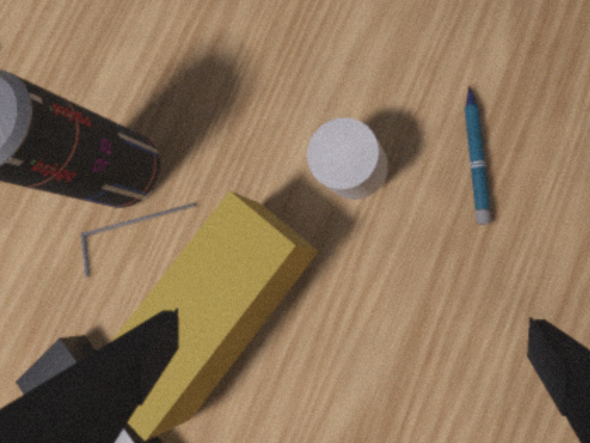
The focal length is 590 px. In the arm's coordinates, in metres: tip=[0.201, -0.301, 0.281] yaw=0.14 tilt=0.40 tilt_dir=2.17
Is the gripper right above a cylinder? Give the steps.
Cylinder: at (347, 158)
Spot straight below the gripper: (422, 306)
Offset right in the picture ~ -0.039 m
Offset up in the picture ~ 0.082 m
Picture right, in the arm's axes = (cos(yaw), sin(yaw)) = (cos(0.14), sin(0.14)) = (0.990, 0.140)
Picture up, in the arm's axes = (-sin(yaw), cos(yaw)) = (-0.140, 0.990)
Move = offset right * picture right + offset up * picture up = -0.039 * (0.990, 0.140) + 0.082 * (-0.140, 0.990) = (-0.050, 0.076) m
Goal = tip + move = (0.201, -0.301) + (-0.050, 0.076) = (0.151, -0.225) m
Distance to move = sqrt((-0.050)**2 + 0.076**2) = 0.091 m
Lined up (within 0.02 m)? 0.091 >= 0.02, so no
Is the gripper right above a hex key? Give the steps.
Hex key: at (121, 225)
Spot straight below the gripper: (422, 306)
Offset right in the picture ~ -0.201 m
Offset up in the picture ~ 0.048 m
Picture right, in the arm's axes = (cos(yaw), sin(yaw)) = (cos(0.14), sin(0.14)) = (0.990, 0.140)
Picture up, in the arm's axes = (-sin(yaw), cos(yaw)) = (-0.140, 0.990)
Move = offset right * picture right + offset up * picture up = -0.201 * (0.990, 0.140) + 0.048 * (-0.140, 0.990) = (-0.206, 0.019) m
Goal = tip + move = (0.201, -0.301) + (-0.206, 0.019) = (-0.005, -0.282) m
Distance to move = sqrt((-0.206)**2 + 0.019**2) = 0.207 m
Lined up (within 0.02 m)? 0.207 >= 0.02, so no
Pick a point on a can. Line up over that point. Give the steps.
Can: at (42, 142)
Spot straight below the gripper: (422, 306)
Offset right in the picture ~ -0.178 m
Offset up in the picture ~ 0.077 m
Picture right, in the arm's axes = (cos(yaw), sin(yaw)) = (cos(0.14), sin(0.14)) = (0.990, 0.140)
Picture up, in the arm's axes = (-sin(yaw), cos(yaw)) = (-0.140, 0.990)
Move = offset right * picture right + offset up * picture up = -0.178 * (0.990, 0.140) + 0.077 * (-0.140, 0.990) = (-0.187, 0.051) m
Goal = tip + move = (0.201, -0.301) + (-0.187, 0.051) = (0.014, -0.250) m
Distance to move = sqrt((-0.187)**2 + 0.051**2) = 0.194 m
Already lined up (within 0.02 m)? 0.194 >= 0.02, so no
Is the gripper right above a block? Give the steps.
Block: at (217, 304)
Spot straight below the gripper: (422, 306)
Offset right in the picture ~ -0.108 m
Offset up in the picture ~ 0.000 m
Picture right, in the arm's axes = (cos(yaw), sin(yaw)) = (cos(0.14), sin(0.14)) = (0.990, 0.140)
Picture up, in the arm's axes = (-sin(yaw), cos(yaw)) = (-0.140, 0.990)
Move = offset right * picture right + offset up * picture up = -0.108 * (0.990, 0.140) + 0.000 * (-0.140, 0.990) = (-0.107, -0.015) m
Goal = tip + move = (0.201, -0.301) + (-0.107, -0.015) = (0.094, -0.316) m
Distance to move = sqrt((-0.107)**2 + (-0.015)**2) = 0.108 m
Lined up (within 0.02 m)? 0.108 >= 0.02, so no
